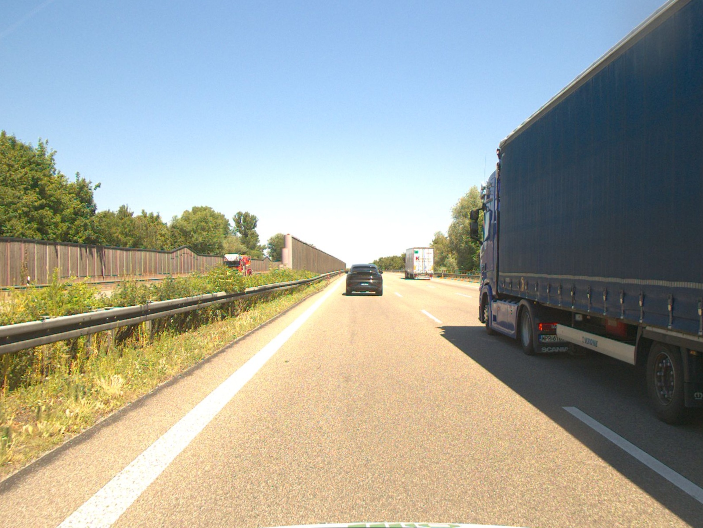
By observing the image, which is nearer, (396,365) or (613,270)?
(613,270)

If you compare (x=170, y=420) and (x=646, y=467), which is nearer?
(x=646, y=467)

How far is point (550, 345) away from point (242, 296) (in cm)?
1203

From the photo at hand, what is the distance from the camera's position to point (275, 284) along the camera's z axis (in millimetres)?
28358

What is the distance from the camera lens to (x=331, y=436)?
21.1 feet

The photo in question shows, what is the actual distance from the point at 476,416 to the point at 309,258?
5990 centimetres

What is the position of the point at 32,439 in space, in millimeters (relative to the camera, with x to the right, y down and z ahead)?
(-2732, 1432, 6144)

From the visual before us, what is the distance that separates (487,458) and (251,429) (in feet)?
7.44

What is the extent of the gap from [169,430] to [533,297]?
24.8ft

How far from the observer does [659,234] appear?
7.28m

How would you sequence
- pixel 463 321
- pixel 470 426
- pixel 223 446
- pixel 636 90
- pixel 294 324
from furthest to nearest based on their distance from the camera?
1. pixel 463 321
2. pixel 294 324
3. pixel 636 90
4. pixel 470 426
5. pixel 223 446

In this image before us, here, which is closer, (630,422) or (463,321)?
(630,422)

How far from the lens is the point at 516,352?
13.0m

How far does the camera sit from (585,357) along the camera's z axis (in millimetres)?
11011

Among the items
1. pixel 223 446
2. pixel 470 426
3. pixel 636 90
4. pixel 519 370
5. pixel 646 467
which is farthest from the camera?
pixel 519 370

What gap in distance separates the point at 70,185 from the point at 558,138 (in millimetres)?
57634

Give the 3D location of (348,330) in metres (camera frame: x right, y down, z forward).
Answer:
(-0.07, 1.53, 17.22)

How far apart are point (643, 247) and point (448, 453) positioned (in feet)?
11.3

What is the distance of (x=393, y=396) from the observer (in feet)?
27.6

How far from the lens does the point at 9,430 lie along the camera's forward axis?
6.12 metres

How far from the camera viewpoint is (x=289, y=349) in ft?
43.4

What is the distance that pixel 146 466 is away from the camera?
5463 millimetres

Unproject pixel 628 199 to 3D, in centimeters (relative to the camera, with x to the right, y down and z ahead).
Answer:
(319, -71, 811)
